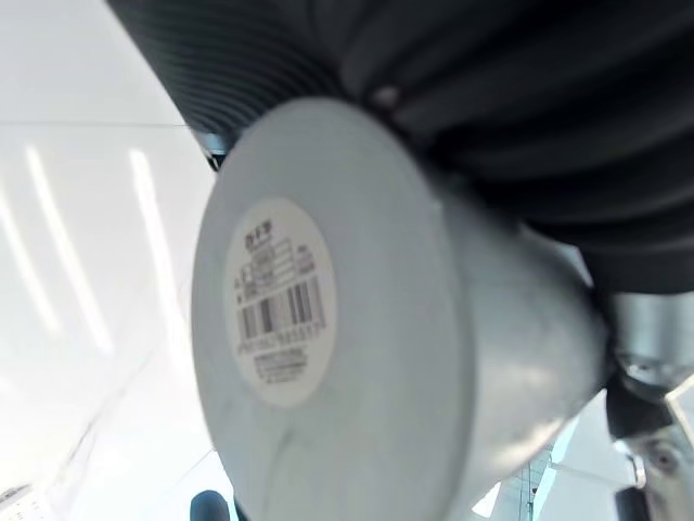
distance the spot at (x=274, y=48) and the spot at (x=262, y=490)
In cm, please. 9.3 cm
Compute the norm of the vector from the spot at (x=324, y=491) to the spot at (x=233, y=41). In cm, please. 9.0 cm
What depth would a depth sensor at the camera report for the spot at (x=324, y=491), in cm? 6.5 cm
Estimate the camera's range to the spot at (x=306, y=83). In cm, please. 6.7 cm
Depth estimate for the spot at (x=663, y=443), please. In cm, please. 7.7 cm
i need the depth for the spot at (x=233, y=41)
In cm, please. 6.4 cm
